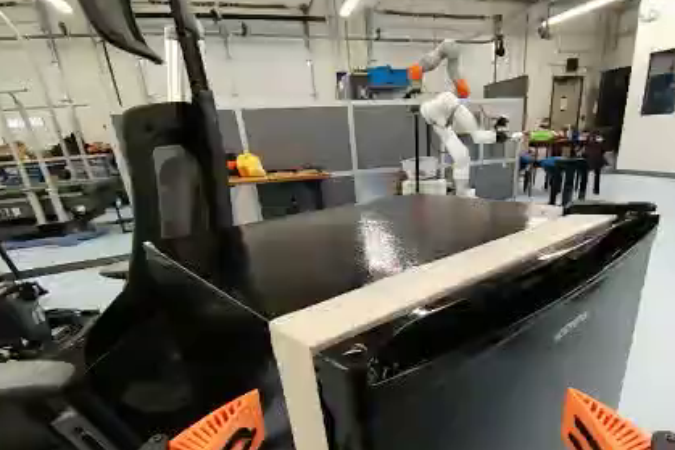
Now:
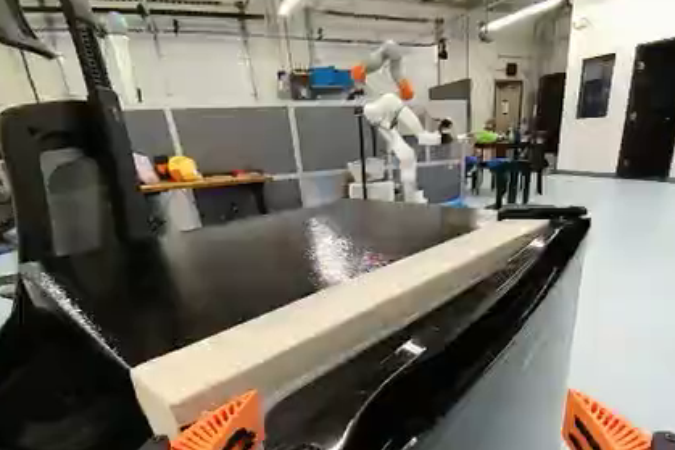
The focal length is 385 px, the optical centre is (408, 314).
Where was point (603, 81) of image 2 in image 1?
[671, 76]
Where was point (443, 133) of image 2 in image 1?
[499, 131]
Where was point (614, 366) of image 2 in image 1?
[670, 375]
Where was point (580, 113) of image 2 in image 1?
[645, 110]
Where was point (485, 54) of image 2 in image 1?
[545, 49]
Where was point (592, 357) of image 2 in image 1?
[646, 363]
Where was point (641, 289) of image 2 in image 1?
out of view
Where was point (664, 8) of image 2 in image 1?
out of view
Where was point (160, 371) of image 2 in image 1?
[294, 323]
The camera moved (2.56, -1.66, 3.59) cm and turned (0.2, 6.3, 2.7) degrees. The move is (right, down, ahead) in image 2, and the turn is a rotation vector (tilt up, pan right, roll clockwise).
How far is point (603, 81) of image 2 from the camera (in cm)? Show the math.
In image 1: (671, 76)
Lens distortion: small
Without the rotation = (671, 76) rotated by (-0.2, -6.3, -2.7) degrees = (602, 82)
Shift in x = 602 − 603 = -1 px, too small to triangulate
Estimated depth ≈ 641.3 cm
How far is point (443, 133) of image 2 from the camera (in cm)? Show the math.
In image 1: (499, 131)
Lens distortion: small
Without the rotation = (499, 131) rotated by (-0.2, -6.3, -2.7) degrees = (447, 133)
Shift in x = 447 − 443 = 4 px, too small to triangulate
Estimated depth ≈ 282.2 cm
